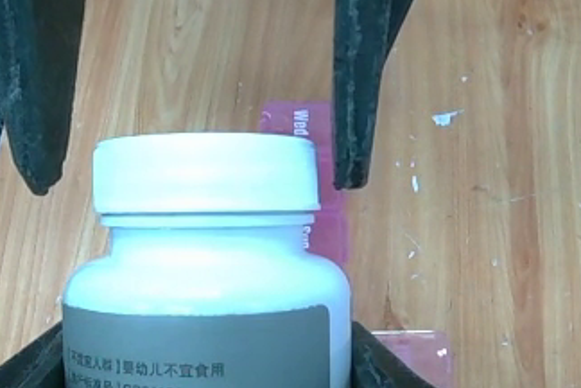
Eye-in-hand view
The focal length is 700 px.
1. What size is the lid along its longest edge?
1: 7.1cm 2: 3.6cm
2
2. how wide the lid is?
1.2cm
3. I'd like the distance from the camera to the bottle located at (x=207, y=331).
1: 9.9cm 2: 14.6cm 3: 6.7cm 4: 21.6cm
1
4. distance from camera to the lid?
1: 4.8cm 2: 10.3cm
2
